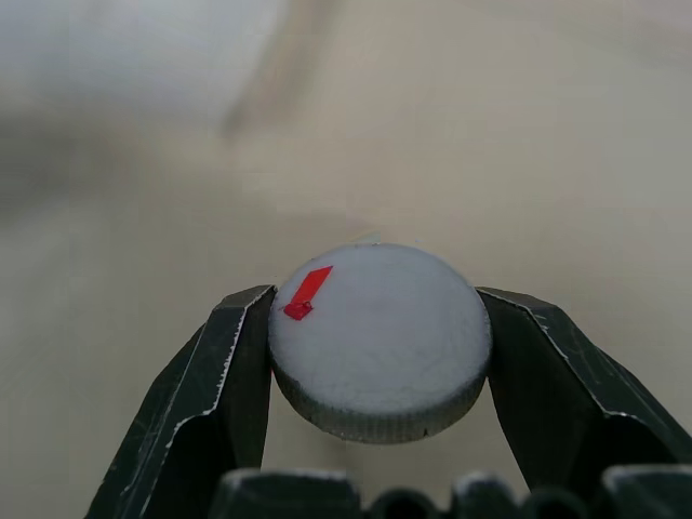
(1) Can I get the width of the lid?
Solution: Roughly 4.4 centimetres.
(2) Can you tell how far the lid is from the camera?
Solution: About 8.1 centimetres.
